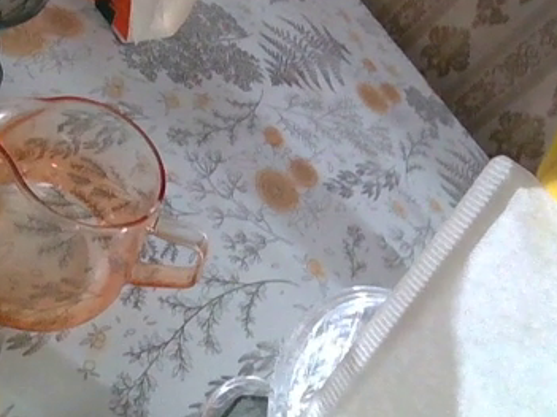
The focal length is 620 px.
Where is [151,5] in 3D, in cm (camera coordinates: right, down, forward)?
(-9.5, -15.2, 44.8)

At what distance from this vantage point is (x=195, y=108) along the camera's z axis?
473 millimetres

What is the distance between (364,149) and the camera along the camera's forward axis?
1.907ft

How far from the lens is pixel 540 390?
171 millimetres

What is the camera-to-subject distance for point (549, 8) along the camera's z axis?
69.1 cm

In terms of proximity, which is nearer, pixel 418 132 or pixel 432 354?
pixel 432 354

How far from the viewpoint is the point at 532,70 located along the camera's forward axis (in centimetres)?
72.5

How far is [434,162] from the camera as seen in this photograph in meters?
0.64

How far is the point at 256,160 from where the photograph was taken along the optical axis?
18.97 inches

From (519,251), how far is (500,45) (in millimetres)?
645

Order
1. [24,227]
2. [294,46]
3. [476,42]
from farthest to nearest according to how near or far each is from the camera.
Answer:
[476,42]
[294,46]
[24,227]

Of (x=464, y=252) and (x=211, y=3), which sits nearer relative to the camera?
(x=464, y=252)

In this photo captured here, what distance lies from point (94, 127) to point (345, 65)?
0.39 meters

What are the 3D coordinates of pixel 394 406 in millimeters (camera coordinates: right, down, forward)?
(30, 52, 168)

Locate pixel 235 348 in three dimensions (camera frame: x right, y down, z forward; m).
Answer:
(-0.026, 0.083, 0.381)

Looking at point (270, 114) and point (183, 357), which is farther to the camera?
point (270, 114)

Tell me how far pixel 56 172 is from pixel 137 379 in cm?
13.0

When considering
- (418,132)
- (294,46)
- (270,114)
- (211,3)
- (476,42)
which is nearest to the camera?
(270,114)

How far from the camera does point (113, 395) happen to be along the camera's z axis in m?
0.32

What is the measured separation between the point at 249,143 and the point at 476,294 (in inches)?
13.50

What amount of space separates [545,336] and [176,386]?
8.87 inches

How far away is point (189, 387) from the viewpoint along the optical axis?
349 millimetres

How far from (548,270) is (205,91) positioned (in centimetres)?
36.7
